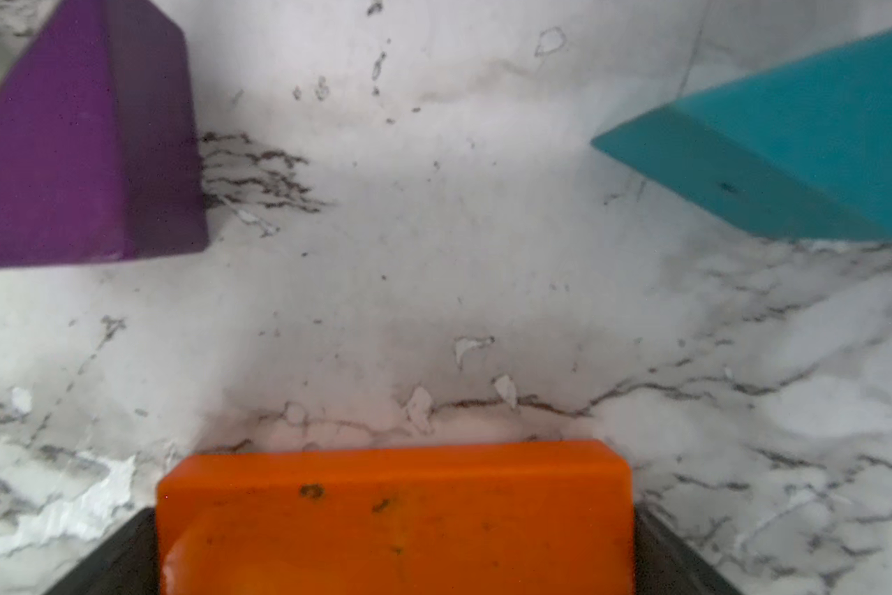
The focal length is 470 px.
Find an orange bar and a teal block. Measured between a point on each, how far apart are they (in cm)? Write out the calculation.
Orange bar: at (430, 541), depth ≈ 8.6 cm
Teal block: at (821, 149), depth ≈ 7.0 cm
Offset in the image plane ≈ 8.5 cm
Depth offset = 8.6 - 7.0 = 1.6 cm
Straight-line distance = √(offset in the image plane² + depth offset²) = √(8.5² + 1.6²) = 8.6 cm
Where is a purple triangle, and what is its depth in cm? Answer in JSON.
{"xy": [67, 180], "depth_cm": 7.0}
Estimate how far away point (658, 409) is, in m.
0.100
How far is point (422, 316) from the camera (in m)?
0.099
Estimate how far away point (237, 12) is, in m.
0.094
